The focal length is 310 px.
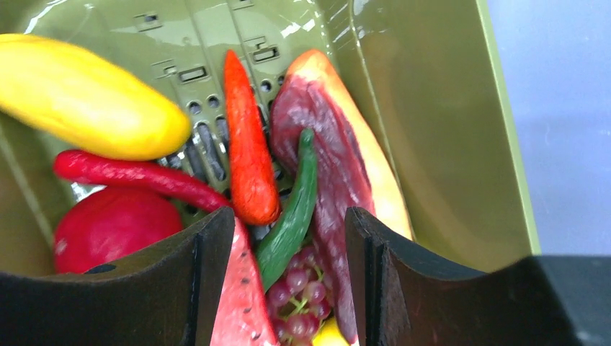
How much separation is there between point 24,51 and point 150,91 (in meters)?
0.07

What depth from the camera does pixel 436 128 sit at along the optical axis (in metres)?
0.21

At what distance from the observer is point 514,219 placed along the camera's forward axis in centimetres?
18.4

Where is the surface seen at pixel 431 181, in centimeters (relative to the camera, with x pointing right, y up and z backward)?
(9.7, -0.4, -24.1)

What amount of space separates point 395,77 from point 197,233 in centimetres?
19.0

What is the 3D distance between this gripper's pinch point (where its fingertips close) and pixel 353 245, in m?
0.04

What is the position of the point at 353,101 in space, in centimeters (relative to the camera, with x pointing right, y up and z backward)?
(4.3, 6.8, -28.3)

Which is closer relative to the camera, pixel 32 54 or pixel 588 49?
pixel 32 54

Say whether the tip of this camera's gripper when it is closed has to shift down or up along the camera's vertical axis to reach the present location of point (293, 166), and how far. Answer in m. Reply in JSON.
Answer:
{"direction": "up", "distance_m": 0.025}

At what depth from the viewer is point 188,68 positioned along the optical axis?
25.0 centimetres

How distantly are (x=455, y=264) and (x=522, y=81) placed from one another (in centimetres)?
34.5

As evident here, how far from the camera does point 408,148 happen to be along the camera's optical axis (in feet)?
0.82

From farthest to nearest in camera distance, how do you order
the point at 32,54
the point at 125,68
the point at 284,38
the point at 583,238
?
1. the point at 583,238
2. the point at 284,38
3. the point at 125,68
4. the point at 32,54

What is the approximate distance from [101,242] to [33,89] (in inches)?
3.68

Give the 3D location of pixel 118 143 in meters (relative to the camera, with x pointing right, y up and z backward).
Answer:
(-0.119, 0.021, -0.196)

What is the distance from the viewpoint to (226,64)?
24.7cm

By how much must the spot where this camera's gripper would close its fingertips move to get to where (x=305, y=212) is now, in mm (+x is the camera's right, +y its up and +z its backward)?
(8, -9, -81)

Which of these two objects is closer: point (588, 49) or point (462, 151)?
point (462, 151)

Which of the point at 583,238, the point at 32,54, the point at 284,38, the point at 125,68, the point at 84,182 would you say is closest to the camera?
the point at 32,54

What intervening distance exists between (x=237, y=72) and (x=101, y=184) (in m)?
0.13

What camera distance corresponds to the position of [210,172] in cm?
26.0

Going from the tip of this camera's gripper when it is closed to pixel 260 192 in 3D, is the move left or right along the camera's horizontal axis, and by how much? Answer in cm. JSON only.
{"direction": "left", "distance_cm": 2.6}

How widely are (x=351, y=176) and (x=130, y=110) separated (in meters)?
0.17

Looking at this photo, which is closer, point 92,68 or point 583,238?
point 92,68

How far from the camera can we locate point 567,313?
0.03 metres

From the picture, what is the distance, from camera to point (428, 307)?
54 mm

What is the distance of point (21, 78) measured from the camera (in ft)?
0.56
